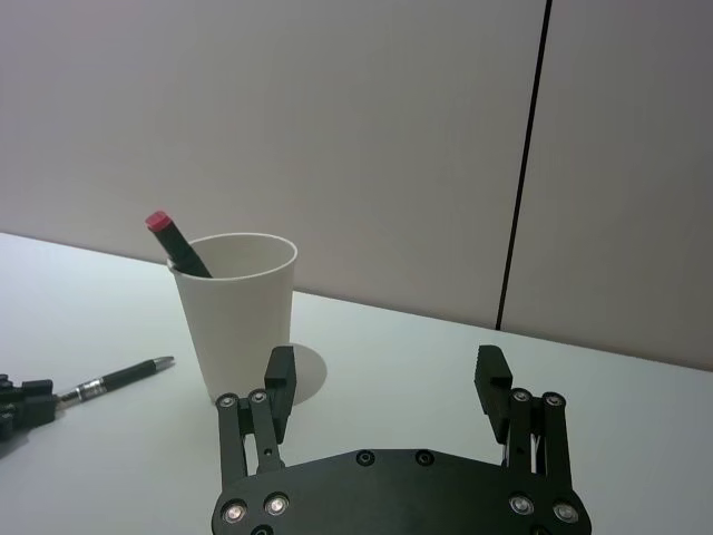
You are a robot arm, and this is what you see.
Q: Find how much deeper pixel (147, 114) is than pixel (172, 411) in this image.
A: 168 millimetres
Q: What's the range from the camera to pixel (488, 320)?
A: 445 millimetres
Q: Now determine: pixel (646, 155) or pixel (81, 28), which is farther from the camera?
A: pixel (81, 28)
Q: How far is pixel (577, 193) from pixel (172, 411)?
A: 369 millimetres
